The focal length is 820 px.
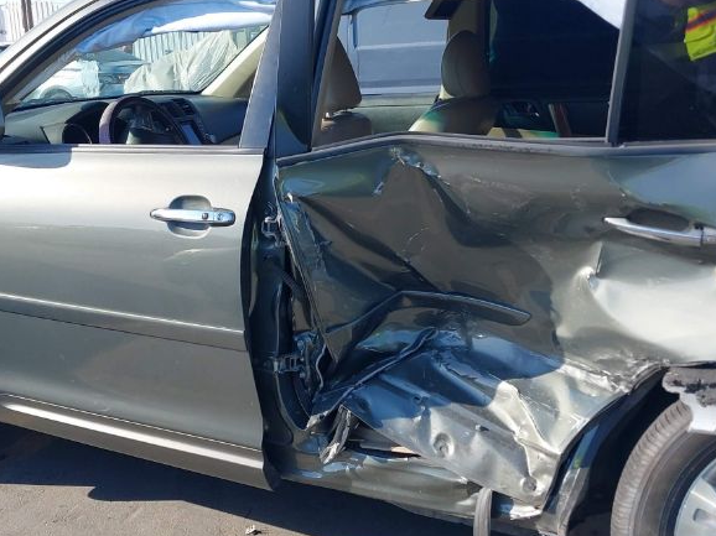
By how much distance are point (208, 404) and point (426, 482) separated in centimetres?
67

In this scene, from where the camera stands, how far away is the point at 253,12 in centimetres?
254

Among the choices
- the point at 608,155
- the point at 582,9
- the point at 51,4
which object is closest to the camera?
the point at 608,155

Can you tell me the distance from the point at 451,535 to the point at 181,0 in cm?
199

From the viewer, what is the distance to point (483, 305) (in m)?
2.33

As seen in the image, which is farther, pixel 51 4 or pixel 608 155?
pixel 51 4

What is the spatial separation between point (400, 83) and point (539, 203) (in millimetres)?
3084

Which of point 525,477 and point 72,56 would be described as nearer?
point 525,477

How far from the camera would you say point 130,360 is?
8.28 ft

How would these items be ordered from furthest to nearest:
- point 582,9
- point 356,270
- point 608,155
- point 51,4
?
1. point 51,4
2. point 582,9
3. point 356,270
4. point 608,155

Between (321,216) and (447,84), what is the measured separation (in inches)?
46.8

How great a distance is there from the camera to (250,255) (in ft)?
7.42

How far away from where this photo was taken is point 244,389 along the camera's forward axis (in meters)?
2.37

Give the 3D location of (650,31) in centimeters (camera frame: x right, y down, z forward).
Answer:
(69, -56, 195)

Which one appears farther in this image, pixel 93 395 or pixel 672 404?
pixel 93 395

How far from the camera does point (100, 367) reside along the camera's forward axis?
2586mm

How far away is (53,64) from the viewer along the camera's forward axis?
2774mm

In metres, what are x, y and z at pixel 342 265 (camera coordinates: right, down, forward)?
(-0.05, -0.01, 2.33)

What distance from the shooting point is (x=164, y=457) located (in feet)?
8.52

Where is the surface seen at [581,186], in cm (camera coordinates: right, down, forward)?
(53, -20, 199)

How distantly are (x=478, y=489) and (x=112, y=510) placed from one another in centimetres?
144

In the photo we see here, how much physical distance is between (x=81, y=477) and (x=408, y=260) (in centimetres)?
172

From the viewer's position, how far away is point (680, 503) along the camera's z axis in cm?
202
